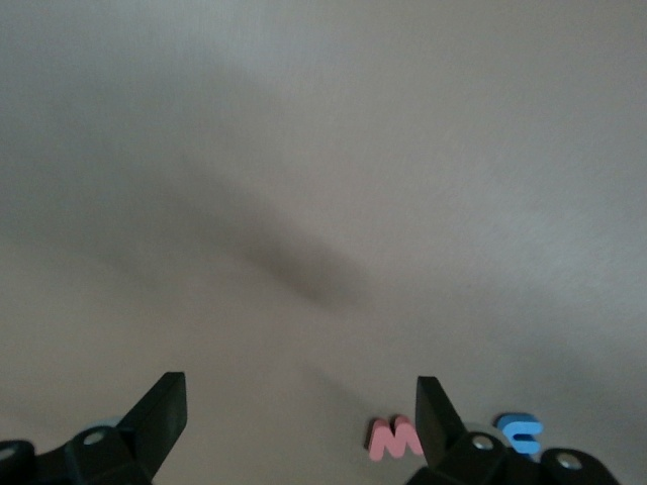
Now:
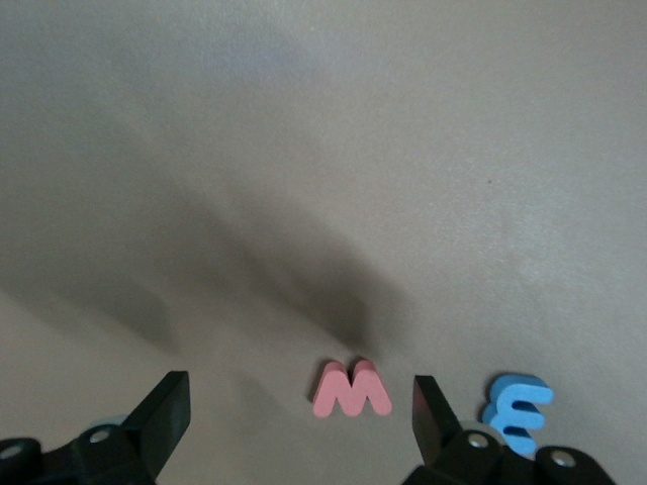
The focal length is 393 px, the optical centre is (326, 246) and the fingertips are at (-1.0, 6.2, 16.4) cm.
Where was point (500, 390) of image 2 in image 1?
[503, 427]
